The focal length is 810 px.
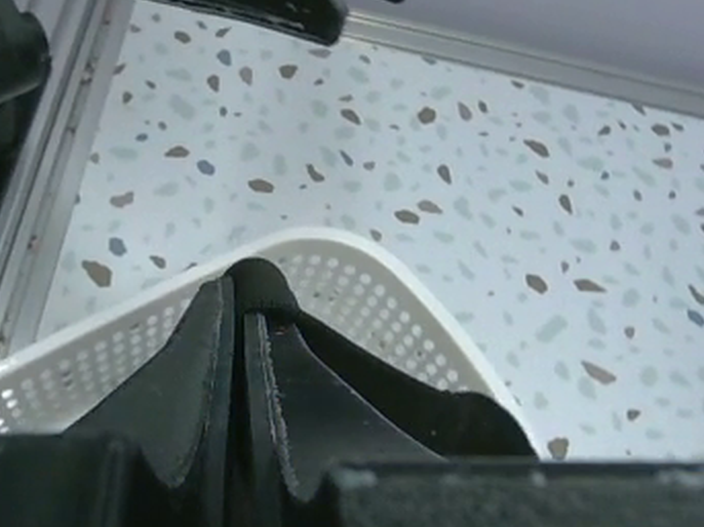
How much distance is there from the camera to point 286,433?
80mm

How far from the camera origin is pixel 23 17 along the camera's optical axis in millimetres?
473

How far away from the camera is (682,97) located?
84.4cm

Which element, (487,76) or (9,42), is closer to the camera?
(9,42)

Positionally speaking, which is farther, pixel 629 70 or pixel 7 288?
pixel 629 70

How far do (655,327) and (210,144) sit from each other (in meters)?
0.38

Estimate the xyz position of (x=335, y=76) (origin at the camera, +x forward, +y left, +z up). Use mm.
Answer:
(708, 15, 165)

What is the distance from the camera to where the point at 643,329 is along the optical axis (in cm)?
66.2

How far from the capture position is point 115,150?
0.61 metres

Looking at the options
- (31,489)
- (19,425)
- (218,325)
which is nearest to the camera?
(31,489)

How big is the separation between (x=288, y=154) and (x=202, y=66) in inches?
4.42

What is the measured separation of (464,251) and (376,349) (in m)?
0.14

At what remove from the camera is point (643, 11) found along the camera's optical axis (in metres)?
0.81

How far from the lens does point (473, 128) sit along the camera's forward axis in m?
0.72

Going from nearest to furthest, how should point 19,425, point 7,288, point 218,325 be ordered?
point 218,325 < point 19,425 < point 7,288

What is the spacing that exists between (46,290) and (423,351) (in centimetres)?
25.6

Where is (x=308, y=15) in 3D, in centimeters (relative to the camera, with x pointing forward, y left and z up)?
(24.0, 1.3, 7.5)

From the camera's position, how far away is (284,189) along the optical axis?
63.3cm

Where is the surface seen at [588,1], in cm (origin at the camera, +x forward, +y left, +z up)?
(79.8, -22.7, 25.6)

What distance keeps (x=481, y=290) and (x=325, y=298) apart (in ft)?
0.47

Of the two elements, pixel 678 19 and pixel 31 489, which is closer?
pixel 31 489

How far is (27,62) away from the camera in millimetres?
476

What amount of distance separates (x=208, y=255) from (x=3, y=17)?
0.22 meters
